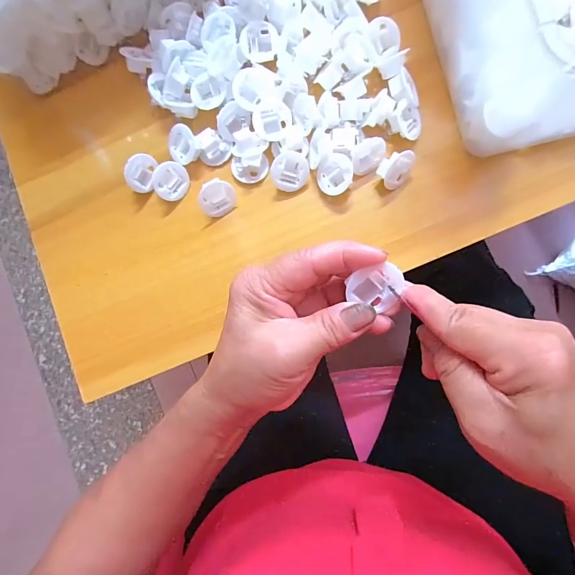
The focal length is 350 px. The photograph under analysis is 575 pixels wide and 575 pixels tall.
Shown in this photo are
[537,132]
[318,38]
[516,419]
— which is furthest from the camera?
[318,38]

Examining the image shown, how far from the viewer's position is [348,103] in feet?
0.996

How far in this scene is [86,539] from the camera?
0.231 metres

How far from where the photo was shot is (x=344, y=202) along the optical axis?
12.20 inches

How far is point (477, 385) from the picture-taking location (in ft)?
0.571

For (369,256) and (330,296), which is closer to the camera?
(369,256)

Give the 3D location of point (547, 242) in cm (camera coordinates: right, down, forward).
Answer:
(58.3, -10.1, 78.9)

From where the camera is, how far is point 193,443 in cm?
21.4

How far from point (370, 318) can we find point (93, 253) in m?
0.265

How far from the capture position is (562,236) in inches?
30.70

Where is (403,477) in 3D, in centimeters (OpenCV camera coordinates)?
(10.6, 17.5, 32.3)

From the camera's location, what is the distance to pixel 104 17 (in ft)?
1.020

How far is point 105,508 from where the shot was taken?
23.2 cm

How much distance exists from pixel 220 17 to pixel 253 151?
0.117 metres

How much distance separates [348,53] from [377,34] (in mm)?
30

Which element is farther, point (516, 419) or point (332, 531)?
point (332, 531)

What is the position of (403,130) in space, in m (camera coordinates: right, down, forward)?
(0.097, -0.131, 0.294)

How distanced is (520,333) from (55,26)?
415 mm

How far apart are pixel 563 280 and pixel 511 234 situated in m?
0.140

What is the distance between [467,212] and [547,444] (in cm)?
20.5

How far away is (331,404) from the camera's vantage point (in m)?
0.437

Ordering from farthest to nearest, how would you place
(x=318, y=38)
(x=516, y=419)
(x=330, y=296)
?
1. (x=318, y=38)
2. (x=330, y=296)
3. (x=516, y=419)

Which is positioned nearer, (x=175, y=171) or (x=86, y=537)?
(x=86, y=537)
